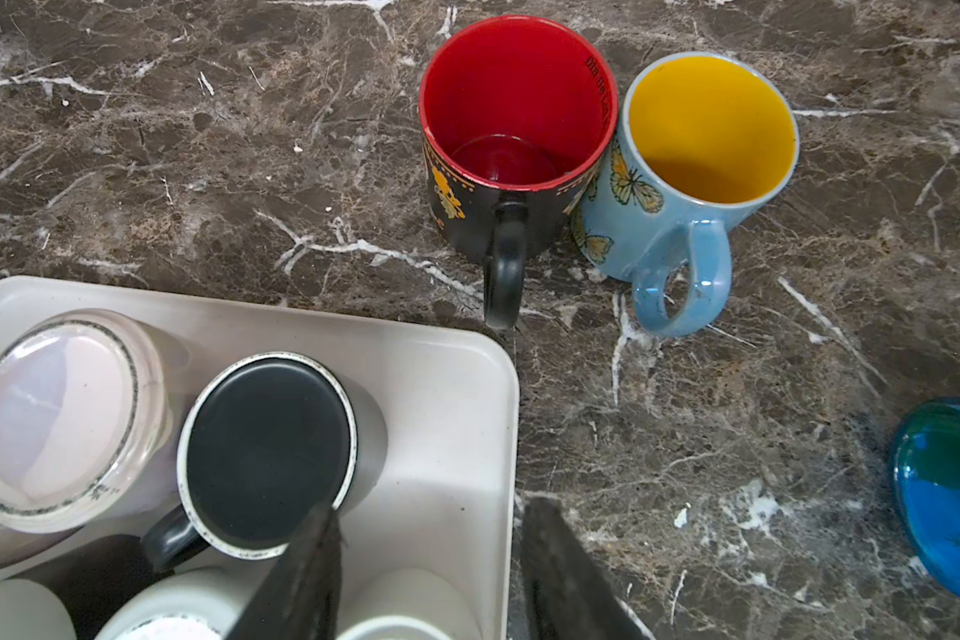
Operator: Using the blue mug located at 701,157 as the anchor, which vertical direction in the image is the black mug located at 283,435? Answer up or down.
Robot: down
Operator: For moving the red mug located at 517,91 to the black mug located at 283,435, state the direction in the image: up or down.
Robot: down
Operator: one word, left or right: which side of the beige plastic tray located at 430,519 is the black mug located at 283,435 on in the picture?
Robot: left
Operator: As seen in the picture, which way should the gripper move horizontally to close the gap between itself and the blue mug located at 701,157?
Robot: right
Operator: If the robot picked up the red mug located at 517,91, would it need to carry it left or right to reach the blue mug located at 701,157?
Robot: right
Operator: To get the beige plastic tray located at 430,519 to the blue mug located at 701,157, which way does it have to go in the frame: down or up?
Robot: up
